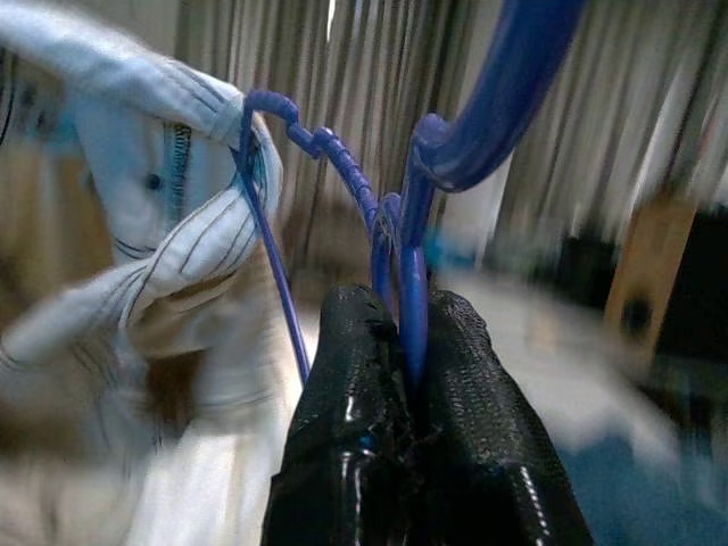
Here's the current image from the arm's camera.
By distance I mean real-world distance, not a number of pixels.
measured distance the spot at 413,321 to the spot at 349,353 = 13 millimeters.
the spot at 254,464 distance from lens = 331 millimeters.
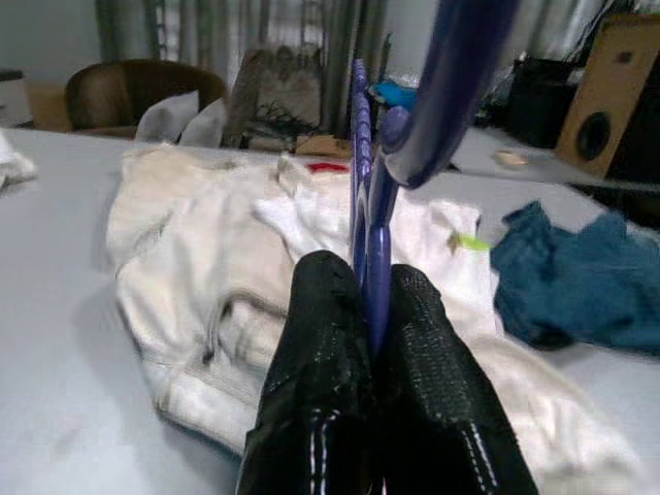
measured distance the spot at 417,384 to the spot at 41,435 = 278 millimeters.
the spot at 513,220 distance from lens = 556 millimeters.
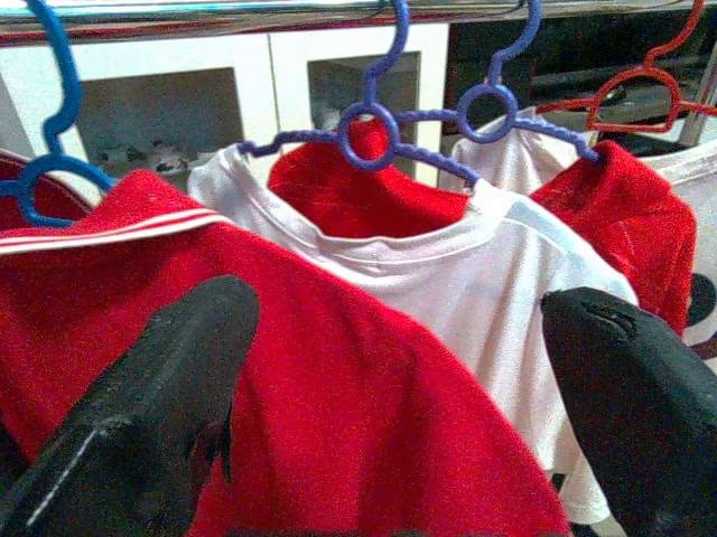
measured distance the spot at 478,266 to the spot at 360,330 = 120 millimeters.
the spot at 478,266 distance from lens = 303 millimeters.
